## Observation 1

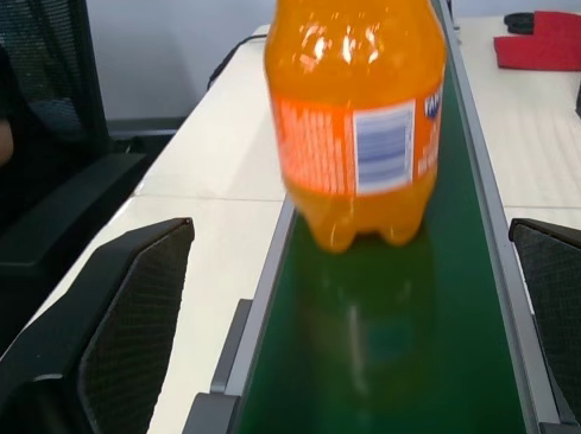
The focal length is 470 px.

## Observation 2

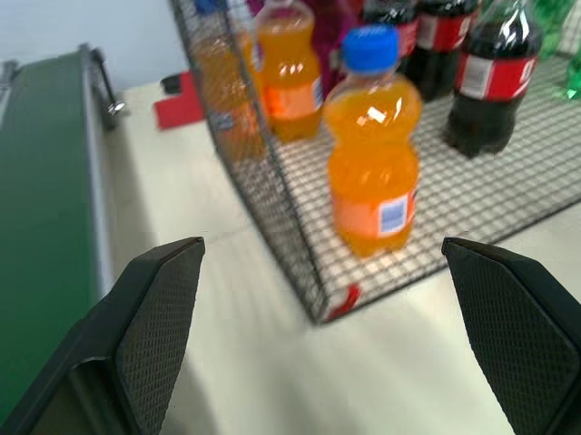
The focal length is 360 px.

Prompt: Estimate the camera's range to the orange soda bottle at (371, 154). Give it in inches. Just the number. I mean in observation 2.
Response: 9.1

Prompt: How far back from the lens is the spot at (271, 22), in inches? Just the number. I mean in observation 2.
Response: 13.2

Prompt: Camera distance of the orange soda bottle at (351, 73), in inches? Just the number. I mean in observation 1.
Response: 5.1

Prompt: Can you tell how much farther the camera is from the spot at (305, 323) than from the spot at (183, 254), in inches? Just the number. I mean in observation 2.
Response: 6.8

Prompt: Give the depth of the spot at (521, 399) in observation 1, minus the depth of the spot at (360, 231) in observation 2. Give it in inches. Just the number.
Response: -6.0

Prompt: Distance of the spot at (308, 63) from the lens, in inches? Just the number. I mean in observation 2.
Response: 14.3

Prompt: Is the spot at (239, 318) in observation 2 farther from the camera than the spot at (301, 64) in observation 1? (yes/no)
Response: yes

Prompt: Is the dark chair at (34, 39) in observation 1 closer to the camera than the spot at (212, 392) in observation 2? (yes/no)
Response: no

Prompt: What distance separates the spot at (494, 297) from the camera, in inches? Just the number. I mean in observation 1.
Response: 5.7

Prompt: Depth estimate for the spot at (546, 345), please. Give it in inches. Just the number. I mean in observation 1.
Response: 3.4

